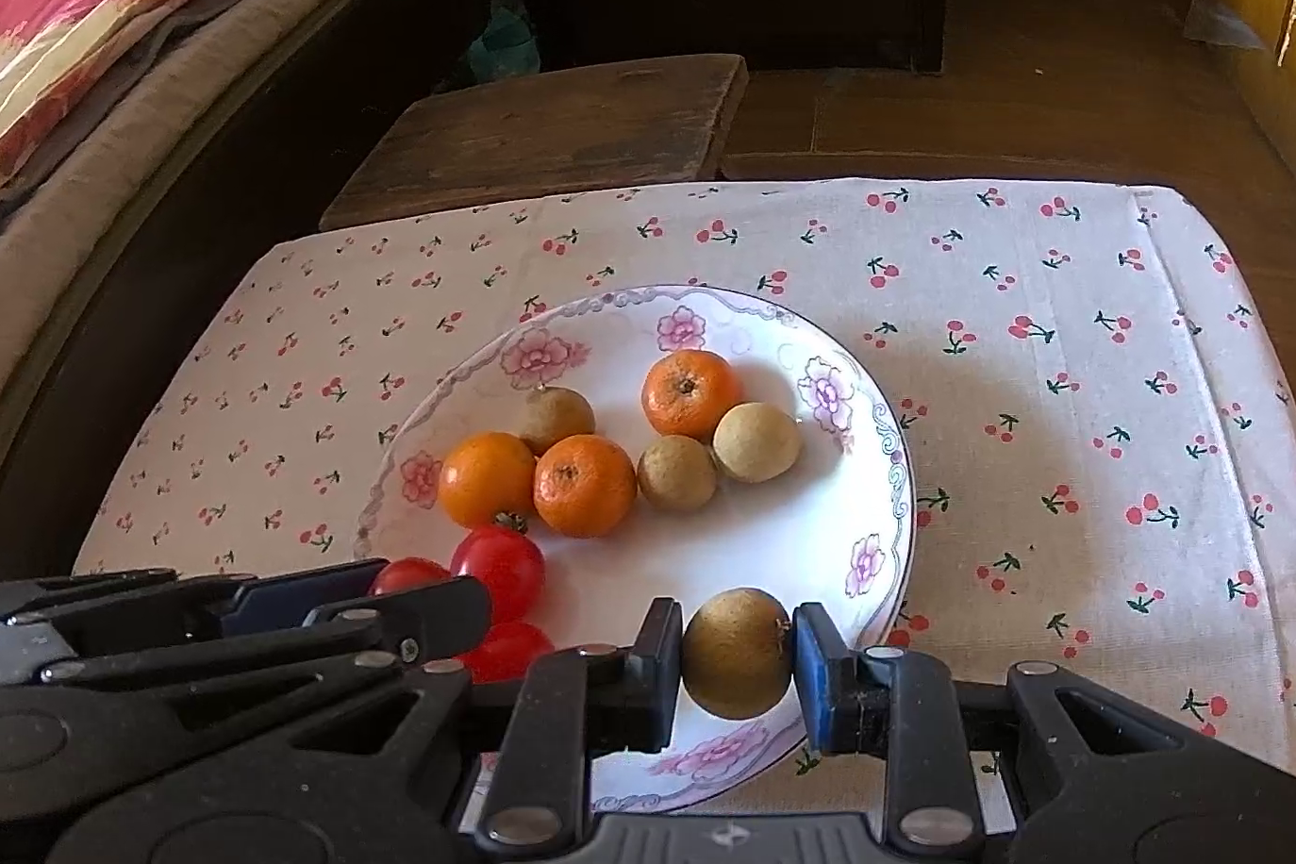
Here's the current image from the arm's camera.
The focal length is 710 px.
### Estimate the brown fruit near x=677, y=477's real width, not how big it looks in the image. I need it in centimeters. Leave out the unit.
2.5

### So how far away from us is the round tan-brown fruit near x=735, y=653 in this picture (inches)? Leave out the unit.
5.2

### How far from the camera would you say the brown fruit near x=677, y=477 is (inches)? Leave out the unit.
8.8

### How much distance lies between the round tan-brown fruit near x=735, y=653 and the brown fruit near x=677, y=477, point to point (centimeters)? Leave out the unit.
9.6

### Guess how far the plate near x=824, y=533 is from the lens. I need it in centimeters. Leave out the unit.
21.8

